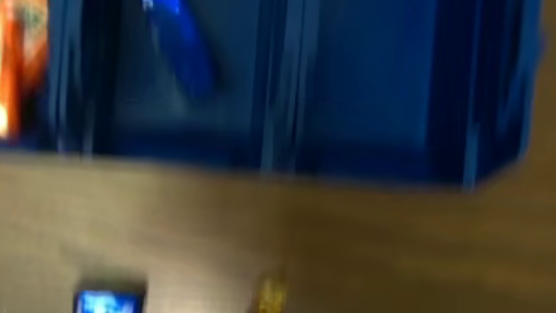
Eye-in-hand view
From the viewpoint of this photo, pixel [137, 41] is 27.7 cm away.
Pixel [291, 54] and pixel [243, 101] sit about 7.2 cm from each other.
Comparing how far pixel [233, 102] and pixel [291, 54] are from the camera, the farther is pixel [233, 102].
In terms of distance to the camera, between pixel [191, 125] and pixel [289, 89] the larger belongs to pixel [191, 125].
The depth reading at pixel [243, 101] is 28.5 cm.
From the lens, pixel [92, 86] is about 22.5 cm away.
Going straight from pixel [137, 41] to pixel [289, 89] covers 10.8 cm.
